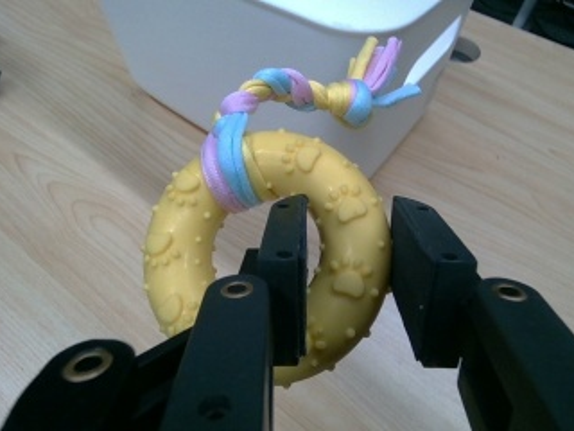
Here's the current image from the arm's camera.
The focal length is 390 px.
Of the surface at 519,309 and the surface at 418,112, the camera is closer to the surface at 519,309.
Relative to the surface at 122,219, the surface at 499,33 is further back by 13 cm.
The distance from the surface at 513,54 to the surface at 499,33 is 4 cm.
